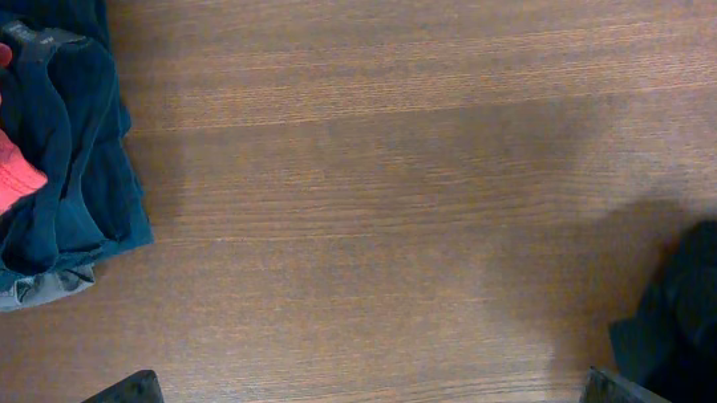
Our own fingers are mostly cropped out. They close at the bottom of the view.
Question: How far away is the navy garment seen at (75,224) from the hand's fingertips (mm)?
Answer: 328 mm.

